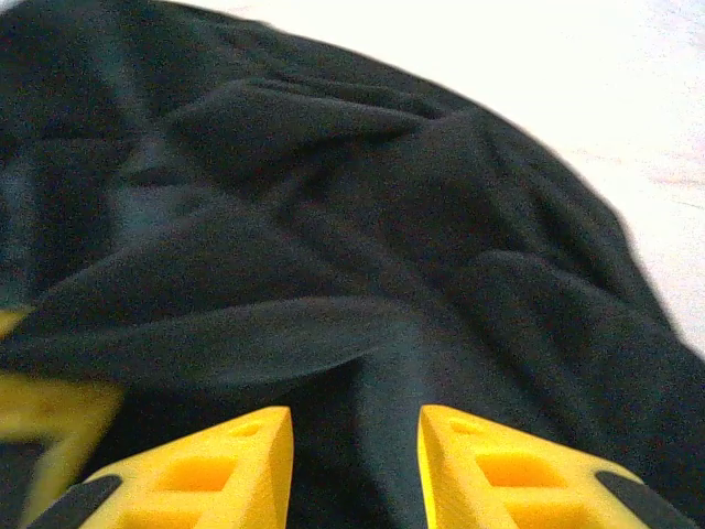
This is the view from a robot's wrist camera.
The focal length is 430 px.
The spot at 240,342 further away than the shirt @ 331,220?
no
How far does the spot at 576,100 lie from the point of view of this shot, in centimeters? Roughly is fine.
Approximately 24 cm.
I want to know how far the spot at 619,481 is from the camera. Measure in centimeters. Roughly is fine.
6 cm from the camera.
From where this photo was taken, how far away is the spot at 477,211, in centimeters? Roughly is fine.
About 18 cm.
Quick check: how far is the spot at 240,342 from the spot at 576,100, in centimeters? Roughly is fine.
I'd say 22 cm.
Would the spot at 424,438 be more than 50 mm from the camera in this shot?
yes
